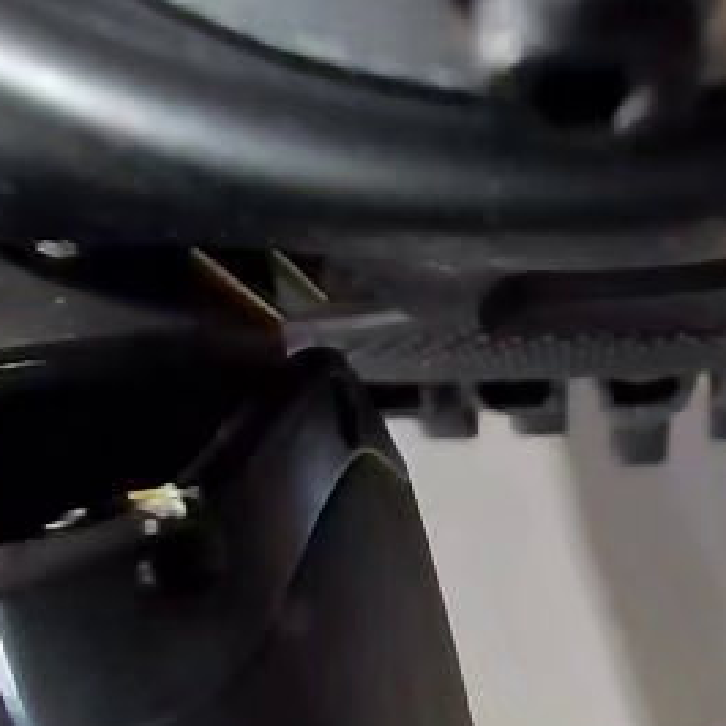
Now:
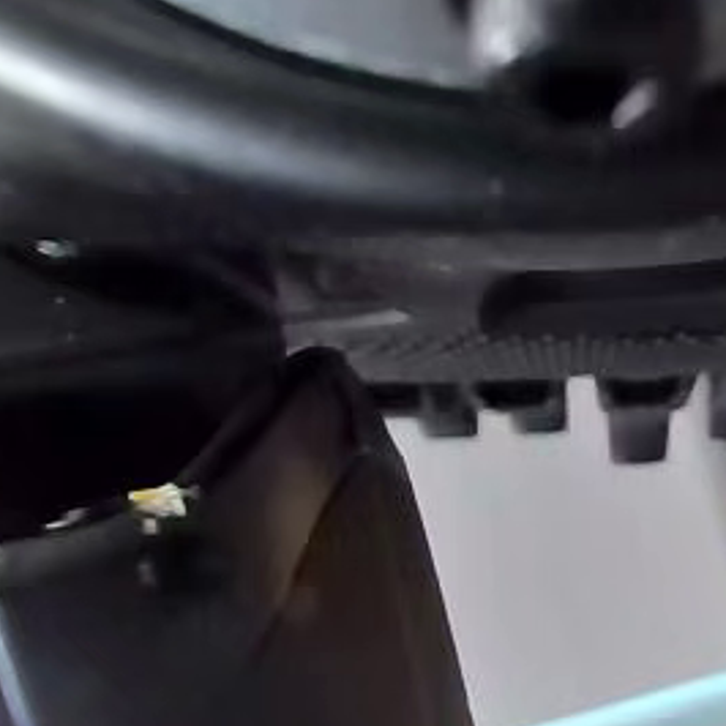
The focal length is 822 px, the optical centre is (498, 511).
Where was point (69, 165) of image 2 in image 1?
on the gripper
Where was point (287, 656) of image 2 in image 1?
on the gripper
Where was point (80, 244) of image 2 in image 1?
on the gripper
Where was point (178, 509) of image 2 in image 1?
on the gripper
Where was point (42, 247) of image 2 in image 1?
on the gripper
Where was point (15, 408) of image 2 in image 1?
on the gripper
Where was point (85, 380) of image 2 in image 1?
on the gripper
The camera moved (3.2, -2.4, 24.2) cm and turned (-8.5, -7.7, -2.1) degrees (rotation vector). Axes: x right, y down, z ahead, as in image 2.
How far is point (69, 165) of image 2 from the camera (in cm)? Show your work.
In image 1: it moves with the camera, so can't triangulate
Depth ~ 5.7 cm
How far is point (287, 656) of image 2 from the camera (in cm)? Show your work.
In image 1: it moves with the camera, so can't triangulate
Depth ~ 6.0 cm
